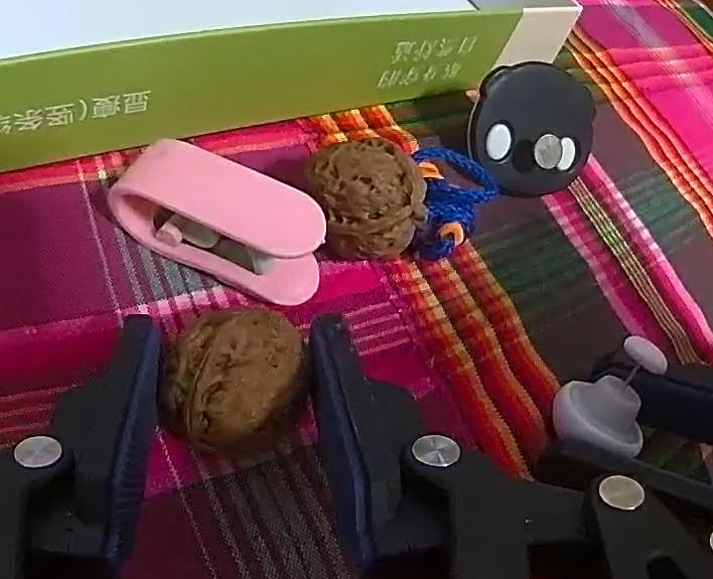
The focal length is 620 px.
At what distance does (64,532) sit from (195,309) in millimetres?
71

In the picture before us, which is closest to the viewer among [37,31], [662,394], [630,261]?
[662,394]

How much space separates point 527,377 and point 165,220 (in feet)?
0.32

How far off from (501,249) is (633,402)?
0.06m

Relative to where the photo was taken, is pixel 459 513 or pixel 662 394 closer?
pixel 459 513

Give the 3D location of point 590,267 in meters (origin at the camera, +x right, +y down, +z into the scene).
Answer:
(0.072, -0.004, 0.182)

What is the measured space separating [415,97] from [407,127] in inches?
0.57

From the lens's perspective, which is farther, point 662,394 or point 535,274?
point 535,274

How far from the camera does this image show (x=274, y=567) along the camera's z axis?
11.3 centimetres

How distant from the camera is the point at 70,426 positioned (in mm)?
85

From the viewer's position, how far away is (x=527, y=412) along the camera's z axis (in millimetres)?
149

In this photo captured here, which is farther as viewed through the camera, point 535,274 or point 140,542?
point 535,274

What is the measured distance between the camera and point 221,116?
154 millimetres

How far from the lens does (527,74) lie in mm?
169

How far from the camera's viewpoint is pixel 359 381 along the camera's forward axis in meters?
0.10

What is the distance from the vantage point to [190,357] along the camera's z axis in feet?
0.36

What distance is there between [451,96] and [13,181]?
14.1 centimetres

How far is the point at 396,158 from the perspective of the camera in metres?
0.14

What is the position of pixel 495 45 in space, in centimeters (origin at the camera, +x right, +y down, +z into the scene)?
(4.8, -7.6, 18.8)

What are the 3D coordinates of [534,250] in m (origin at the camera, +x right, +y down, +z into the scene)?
(0.053, -0.010, 0.178)

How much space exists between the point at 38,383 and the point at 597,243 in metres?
0.16

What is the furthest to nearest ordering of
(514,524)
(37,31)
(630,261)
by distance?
(630,261) → (37,31) → (514,524)

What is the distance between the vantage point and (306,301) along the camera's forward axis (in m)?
0.14
